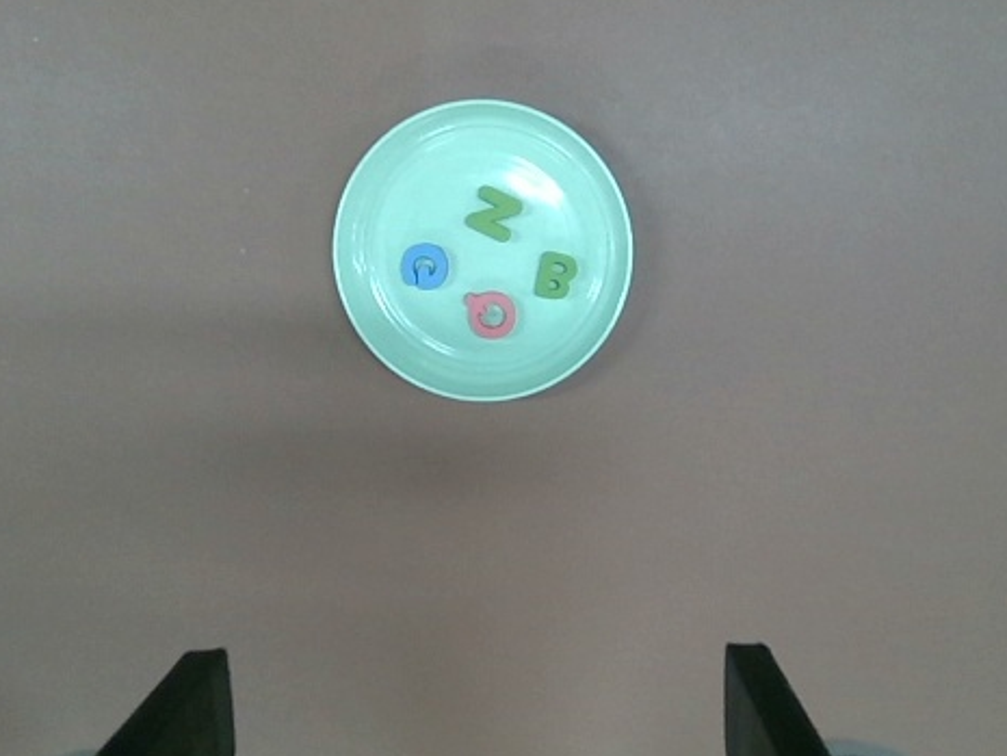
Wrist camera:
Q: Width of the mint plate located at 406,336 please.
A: Best guess: 20.0 cm.
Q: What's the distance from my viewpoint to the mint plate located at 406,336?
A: About 58.2 cm from the camera.
